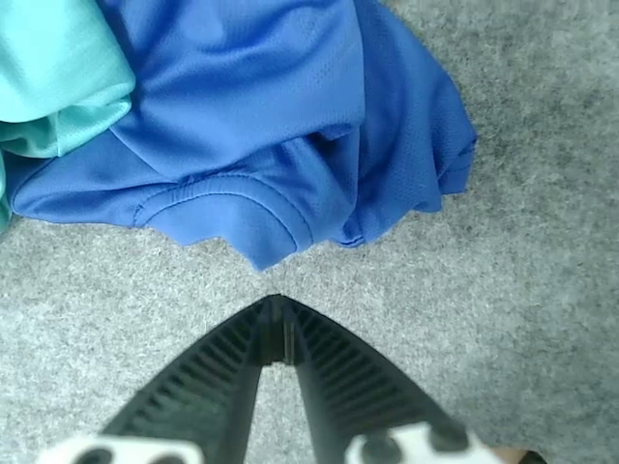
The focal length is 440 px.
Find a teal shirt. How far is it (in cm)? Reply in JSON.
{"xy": [53, 83], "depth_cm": 14.3}
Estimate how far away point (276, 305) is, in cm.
12.7
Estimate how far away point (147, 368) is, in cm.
22.1
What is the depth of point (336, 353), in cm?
10.4
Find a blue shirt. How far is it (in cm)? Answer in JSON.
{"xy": [280, 117], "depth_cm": 14.7}
